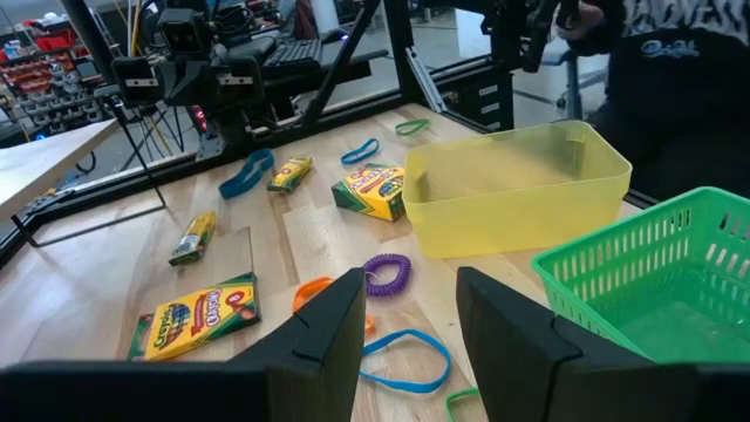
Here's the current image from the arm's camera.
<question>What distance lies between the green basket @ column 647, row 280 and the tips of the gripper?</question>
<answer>~25.5cm</answer>
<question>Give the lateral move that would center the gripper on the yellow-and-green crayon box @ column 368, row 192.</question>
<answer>left by 2.3cm</answer>
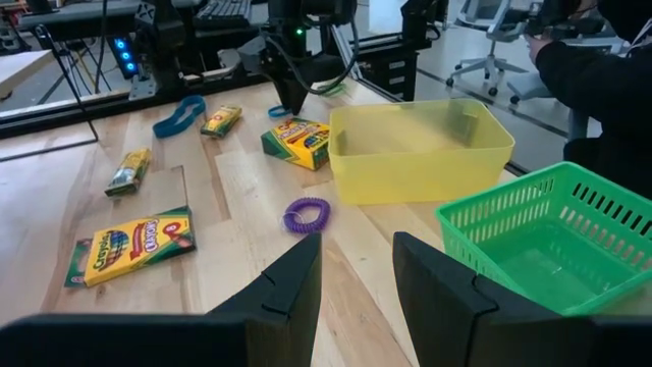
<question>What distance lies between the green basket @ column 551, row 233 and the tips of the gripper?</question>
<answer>~28.7cm</answer>
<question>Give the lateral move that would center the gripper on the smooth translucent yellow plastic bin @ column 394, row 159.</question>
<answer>right by 5.4cm</answer>
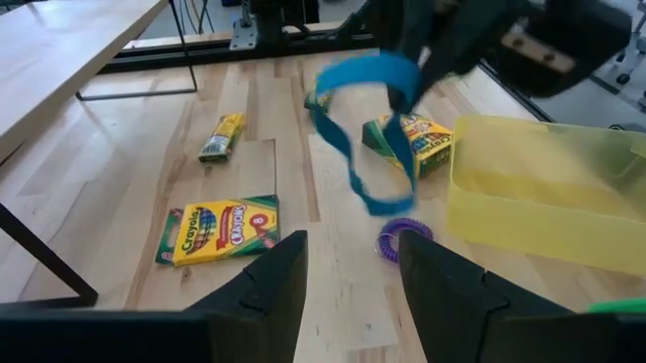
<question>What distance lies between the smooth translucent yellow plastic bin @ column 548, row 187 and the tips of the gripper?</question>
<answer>~34.0cm</answer>
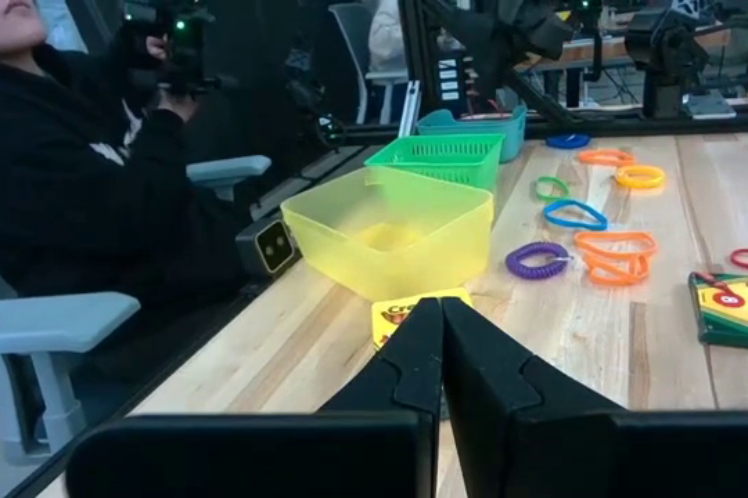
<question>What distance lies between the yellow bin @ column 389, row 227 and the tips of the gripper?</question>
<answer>~40.0cm</answer>
